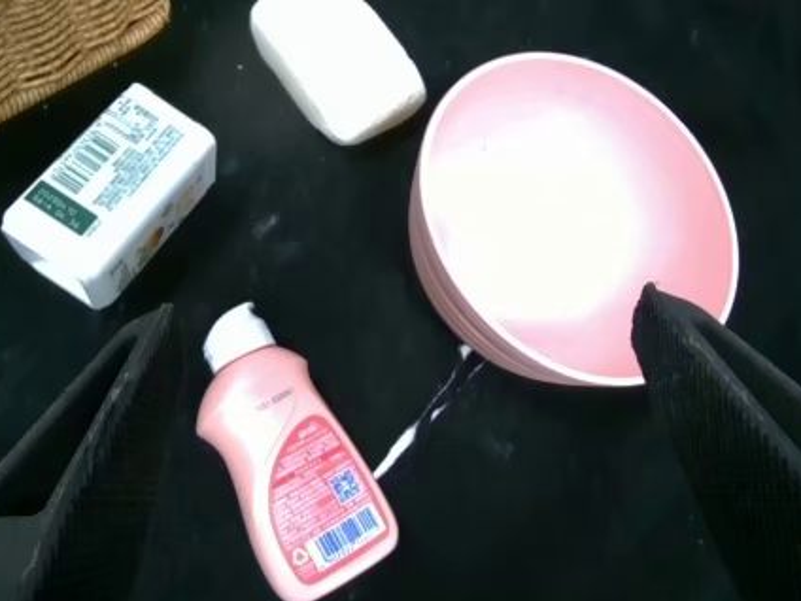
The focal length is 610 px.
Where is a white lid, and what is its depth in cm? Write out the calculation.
Position in the image: (238, 337)
Opposite edges: (205, 350), (262, 322)
Span in pixels = sqrt((262 - 205)^2 + (350 - 322)^2) = 64 px
Real span: about 2.6 cm
Depth = focal length * real span / span in pixels = 610 * 2.6 / 64 = 24.8 cm
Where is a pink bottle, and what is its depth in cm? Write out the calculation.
Position in the image: (322, 528)
Opposite edges: (211, 331), (349, 579)
Span in pixels = sqrt((349 - 211)^2 + (579 - 331)^2) = 284 px
Real span: about 11.0 cm
Depth = focal length * real span / span in pixels = 610 * 11.0 / 284 = 23.6 cm
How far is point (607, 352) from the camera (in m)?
0.278
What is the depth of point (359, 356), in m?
0.277
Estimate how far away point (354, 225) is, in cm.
29.5
